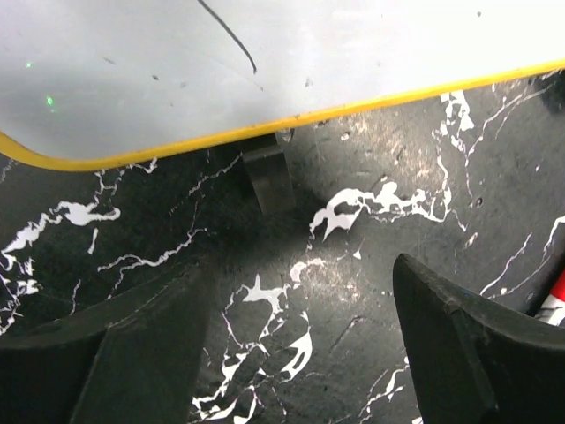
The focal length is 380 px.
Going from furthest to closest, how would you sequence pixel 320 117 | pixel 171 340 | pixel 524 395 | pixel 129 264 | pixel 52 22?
pixel 129 264 > pixel 320 117 > pixel 171 340 > pixel 52 22 > pixel 524 395

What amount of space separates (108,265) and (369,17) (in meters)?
0.139

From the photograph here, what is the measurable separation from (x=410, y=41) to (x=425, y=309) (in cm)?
7.4

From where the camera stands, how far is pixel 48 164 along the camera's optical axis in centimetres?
12.0

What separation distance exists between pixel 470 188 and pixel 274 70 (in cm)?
11.5

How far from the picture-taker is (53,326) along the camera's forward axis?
0.276 ft

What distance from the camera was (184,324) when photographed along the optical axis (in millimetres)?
112

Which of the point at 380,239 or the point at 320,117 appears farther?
the point at 380,239

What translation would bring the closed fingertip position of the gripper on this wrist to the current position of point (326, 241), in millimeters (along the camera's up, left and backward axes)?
(6, -12, -21)

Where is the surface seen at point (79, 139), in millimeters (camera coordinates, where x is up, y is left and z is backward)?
(20, 57, -111)

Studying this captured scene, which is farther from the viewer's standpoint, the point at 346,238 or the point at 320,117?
the point at 346,238

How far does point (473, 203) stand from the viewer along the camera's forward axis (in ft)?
0.561

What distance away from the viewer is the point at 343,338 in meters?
0.186

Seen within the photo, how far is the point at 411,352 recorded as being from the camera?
0.119m

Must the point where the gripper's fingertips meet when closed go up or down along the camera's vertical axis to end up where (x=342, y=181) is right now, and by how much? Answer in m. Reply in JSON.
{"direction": "up", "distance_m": 0.032}

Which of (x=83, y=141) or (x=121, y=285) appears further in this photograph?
(x=121, y=285)

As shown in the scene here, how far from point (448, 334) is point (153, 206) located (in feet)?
0.397

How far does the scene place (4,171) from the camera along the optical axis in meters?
0.151

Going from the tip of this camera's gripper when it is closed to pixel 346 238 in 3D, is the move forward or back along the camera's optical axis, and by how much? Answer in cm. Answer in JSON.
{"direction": "forward", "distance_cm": 2.2}

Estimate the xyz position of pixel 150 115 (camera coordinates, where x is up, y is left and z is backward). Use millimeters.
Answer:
(27, 36, -108)

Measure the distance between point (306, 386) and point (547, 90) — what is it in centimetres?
17.9

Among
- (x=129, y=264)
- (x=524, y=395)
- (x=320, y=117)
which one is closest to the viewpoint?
(x=524, y=395)

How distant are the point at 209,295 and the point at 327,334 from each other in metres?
0.072

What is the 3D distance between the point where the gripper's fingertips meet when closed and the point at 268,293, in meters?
0.035

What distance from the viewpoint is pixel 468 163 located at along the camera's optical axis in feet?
0.542

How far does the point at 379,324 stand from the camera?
18.6 cm

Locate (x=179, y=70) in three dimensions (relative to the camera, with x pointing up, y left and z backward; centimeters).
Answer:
(3.4, 2.4, -9.3)
